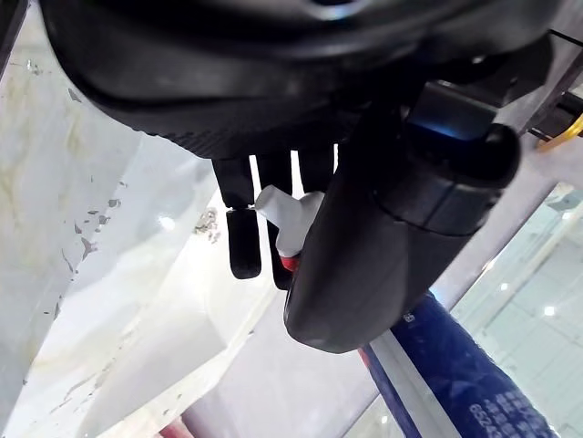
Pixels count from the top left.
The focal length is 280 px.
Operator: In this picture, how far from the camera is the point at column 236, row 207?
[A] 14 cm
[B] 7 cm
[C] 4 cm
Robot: A
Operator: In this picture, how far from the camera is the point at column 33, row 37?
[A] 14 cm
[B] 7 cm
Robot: A
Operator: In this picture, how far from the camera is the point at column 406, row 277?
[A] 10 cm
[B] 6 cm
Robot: B
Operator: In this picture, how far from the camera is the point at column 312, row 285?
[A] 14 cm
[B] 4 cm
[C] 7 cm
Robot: C
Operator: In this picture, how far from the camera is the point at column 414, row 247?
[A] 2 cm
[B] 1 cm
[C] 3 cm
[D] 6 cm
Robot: D
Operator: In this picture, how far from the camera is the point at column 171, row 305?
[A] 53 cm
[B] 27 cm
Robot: A
